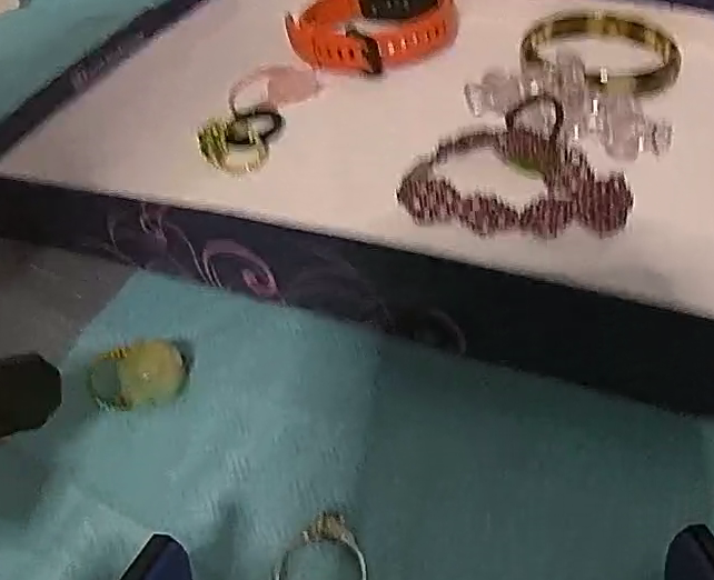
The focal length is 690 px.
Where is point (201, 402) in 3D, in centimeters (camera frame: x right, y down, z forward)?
(-3.8, 2.7, 16.1)

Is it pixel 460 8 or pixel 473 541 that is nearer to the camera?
pixel 473 541

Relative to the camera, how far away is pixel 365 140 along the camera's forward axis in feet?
0.738

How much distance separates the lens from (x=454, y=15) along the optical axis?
264 millimetres

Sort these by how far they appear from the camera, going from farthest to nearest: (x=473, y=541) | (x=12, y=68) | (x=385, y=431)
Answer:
(x=12, y=68) > (x=385, y=431) > (x=473, y=541)

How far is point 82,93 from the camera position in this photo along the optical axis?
0.270 meters

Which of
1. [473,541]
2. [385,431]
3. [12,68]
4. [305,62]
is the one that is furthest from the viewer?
[12,68]

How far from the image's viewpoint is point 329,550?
12.7cm

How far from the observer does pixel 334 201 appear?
8.04 inches

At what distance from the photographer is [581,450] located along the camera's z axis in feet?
0.432

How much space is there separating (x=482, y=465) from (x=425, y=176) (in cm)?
9.9

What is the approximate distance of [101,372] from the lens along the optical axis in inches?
6.59

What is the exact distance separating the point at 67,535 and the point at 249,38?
243 millimetres

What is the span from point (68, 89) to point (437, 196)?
0.565 feet

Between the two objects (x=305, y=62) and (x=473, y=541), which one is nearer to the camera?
(x=473, y=541)

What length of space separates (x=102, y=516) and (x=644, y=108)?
207 millimetres

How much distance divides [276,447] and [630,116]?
0.142 metres

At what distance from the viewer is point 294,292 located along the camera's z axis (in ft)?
0.555

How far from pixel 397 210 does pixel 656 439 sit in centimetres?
9.9

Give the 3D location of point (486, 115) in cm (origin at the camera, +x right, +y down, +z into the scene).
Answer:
(4.3, -6.0, 22.3)

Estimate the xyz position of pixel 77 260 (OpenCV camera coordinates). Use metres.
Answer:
(-0.093, -0.011, 0.213)

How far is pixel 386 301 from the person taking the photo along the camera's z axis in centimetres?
15.4

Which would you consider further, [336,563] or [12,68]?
[12,68]
